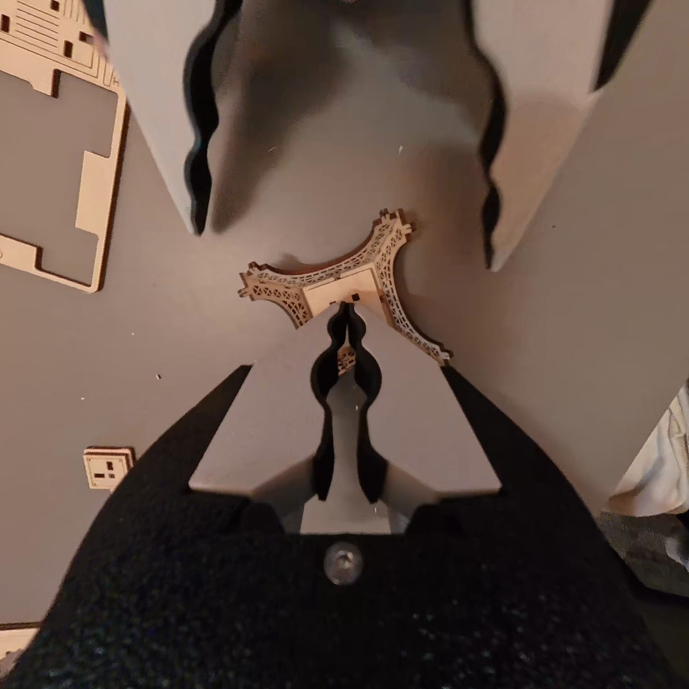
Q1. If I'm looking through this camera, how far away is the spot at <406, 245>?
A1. 15.6 cm

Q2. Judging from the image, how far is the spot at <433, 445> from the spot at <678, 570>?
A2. 185.2 cm

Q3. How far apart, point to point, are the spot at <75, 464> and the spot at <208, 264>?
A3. 14.3 cm

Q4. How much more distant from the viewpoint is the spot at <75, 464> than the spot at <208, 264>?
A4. 3.1 cm

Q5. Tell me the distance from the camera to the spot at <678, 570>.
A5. 120.0 cm

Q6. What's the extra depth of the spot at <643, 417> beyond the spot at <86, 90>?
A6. 5.0 cm

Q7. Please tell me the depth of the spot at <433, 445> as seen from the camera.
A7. 7.3 cm

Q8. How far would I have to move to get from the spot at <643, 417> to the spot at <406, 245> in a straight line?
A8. 17.1 cm

